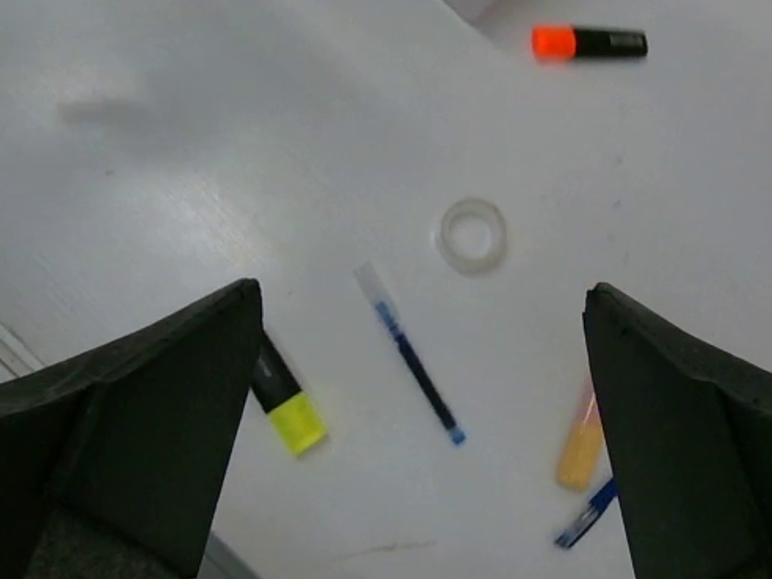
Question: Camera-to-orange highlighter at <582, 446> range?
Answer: It's roughly 0.438 metres from the lens.

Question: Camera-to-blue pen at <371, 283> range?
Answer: It's roughly 0.441 metres from the lens.

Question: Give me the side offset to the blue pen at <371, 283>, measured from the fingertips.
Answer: About 0.048 metres left, I think.

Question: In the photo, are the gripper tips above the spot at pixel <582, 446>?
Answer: Yes.

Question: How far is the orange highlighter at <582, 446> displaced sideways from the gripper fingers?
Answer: From here, 0.103 metres right.

